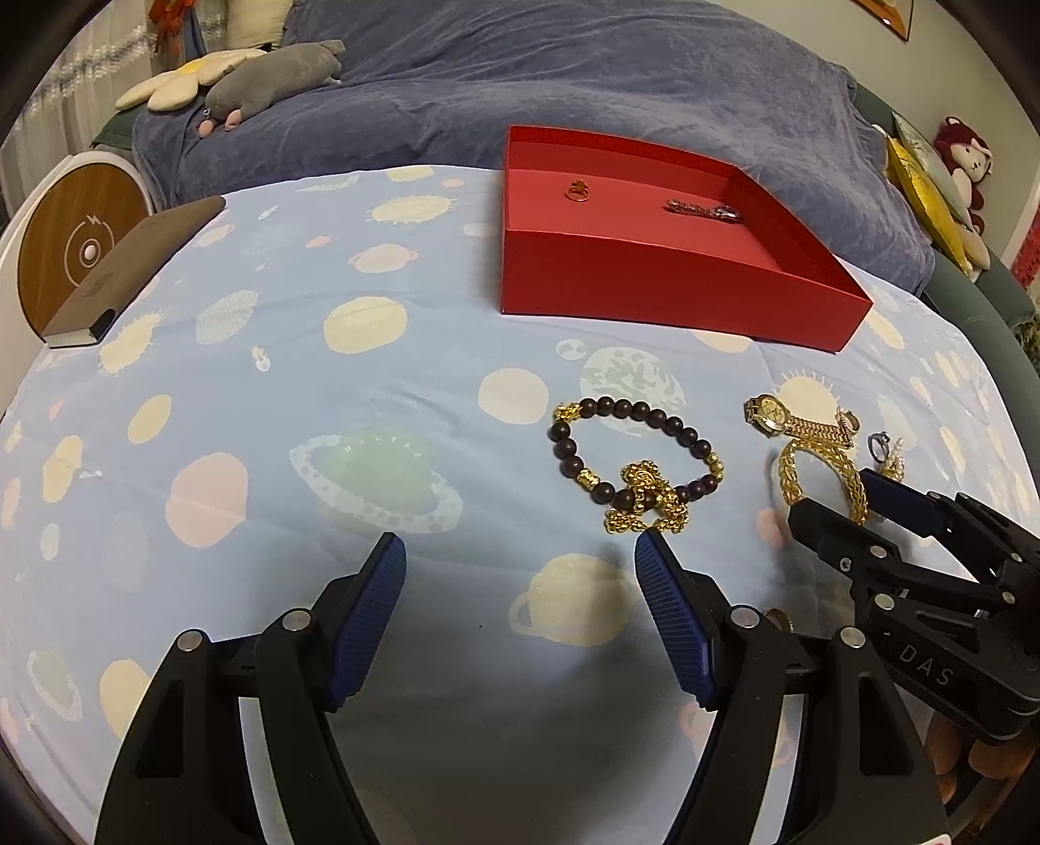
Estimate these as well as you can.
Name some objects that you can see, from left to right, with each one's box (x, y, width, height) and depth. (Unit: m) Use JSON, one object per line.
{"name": "red box", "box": [501, 125, 370, 226], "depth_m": 0.262}
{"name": "brown bead bracelet", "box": [549, 396, 175, 136], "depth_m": 0.148}
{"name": "ring", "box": [566, 179, 24, 23], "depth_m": 0.306}
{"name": "gold wristwatch", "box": [744, 394, 116, 54], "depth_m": 0.175}

